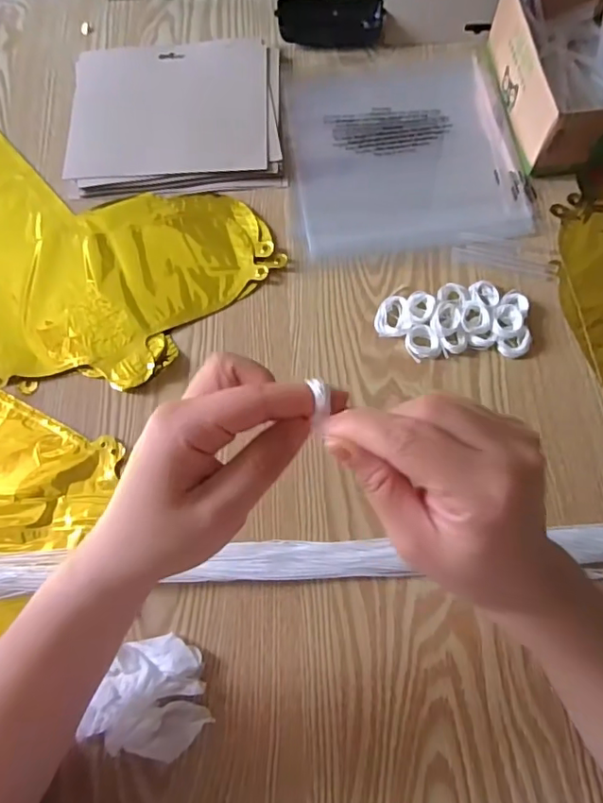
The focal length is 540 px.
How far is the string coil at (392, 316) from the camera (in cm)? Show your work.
Edge pixels: (392, 295), (392, 337)
Physical size ≈ 3.6 cm
Size in pixels = 337 - 295 = 42 px
Distance = focal length * physical size / size in pixels = 540 * 3.6 / 42 = 46.3 cm
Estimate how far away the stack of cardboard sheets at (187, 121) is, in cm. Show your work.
Edge pixels: (69, 122), (279, 122)
Physical size ≈ 20.6 cm
Size in pixels = 279 - 69 = 210 px
Distance = focal length * physical size / size in pixels = 540 * 20.6 / 210 = 53.0 cm
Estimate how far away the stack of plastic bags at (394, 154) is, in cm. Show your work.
Edge pixels: (290, 163), (512, 138)
Physical size ≈ 21.7 cm
Size in pixels = sqrt((512 - 290)^2 + (163 - 138)^2) = 223 px
Distance = focal length * physical size / size in pixels = 540 * 21.7 / 223 = 52.5 cm
